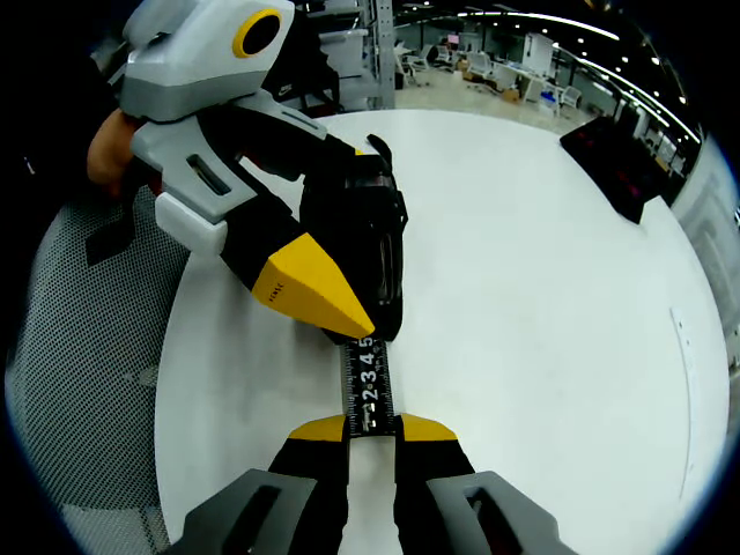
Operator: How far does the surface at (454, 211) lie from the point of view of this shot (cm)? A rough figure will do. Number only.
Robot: 21
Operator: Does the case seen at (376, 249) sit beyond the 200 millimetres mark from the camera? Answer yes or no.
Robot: No.
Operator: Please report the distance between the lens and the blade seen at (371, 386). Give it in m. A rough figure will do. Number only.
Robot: 0.11
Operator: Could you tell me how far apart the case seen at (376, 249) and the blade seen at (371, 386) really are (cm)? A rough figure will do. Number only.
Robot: 7
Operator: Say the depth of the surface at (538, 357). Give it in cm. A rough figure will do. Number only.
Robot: 14
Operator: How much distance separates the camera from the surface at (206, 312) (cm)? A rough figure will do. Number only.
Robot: 17
